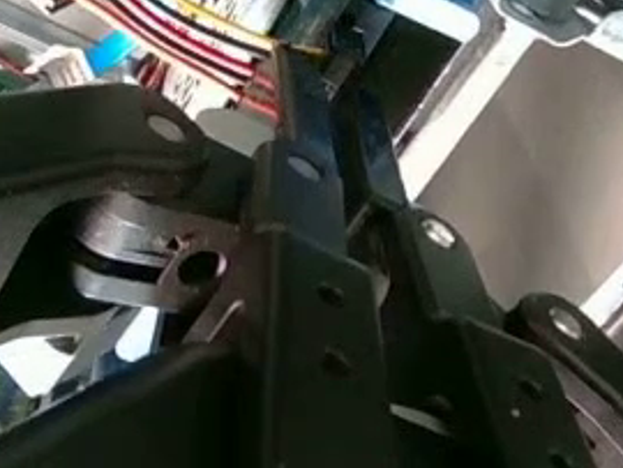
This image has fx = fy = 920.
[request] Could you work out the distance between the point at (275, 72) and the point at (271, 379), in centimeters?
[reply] ~7.7 cm
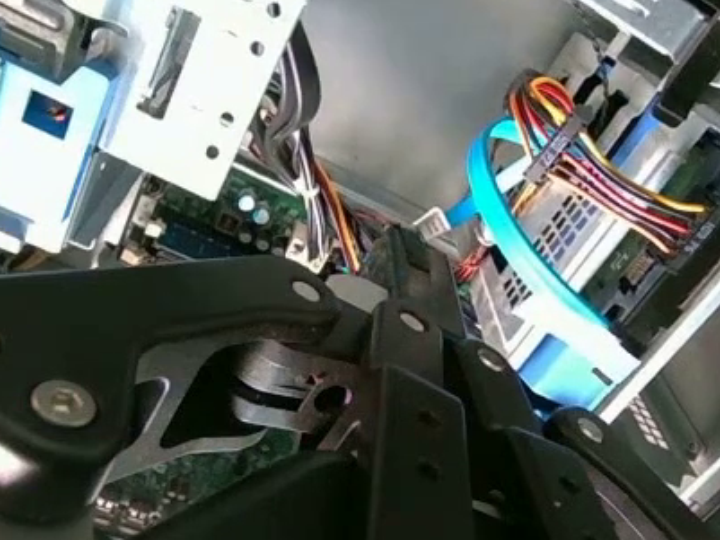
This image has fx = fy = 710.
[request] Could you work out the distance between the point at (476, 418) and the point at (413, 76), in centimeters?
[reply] ~26.8 cm
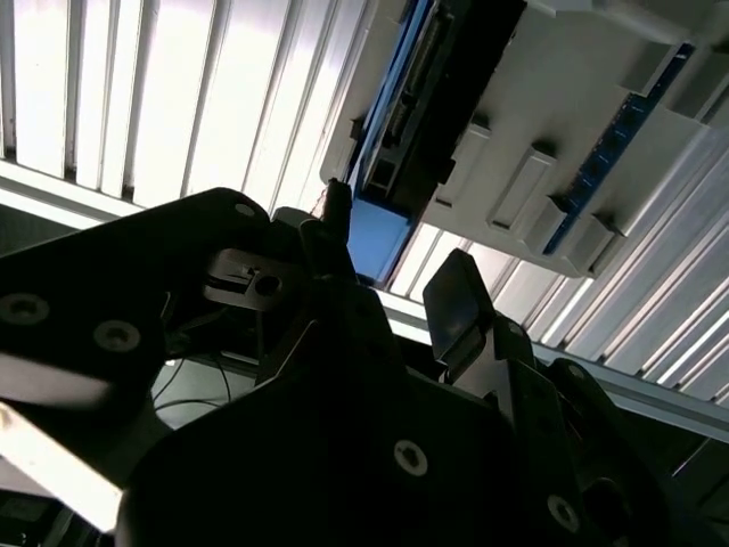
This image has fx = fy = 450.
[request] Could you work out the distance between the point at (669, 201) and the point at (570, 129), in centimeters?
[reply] ~9.8 cm
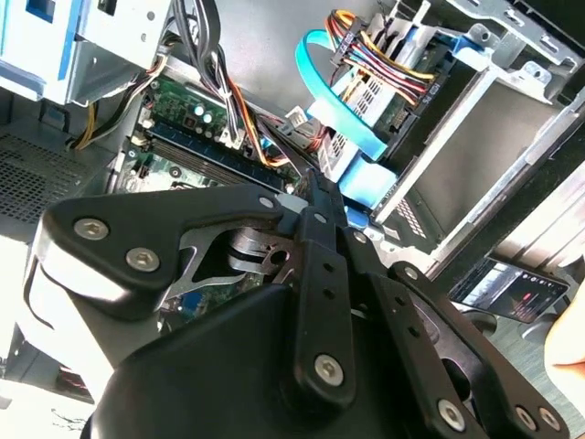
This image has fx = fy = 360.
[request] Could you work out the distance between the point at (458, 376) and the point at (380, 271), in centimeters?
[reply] ~3.6 cm
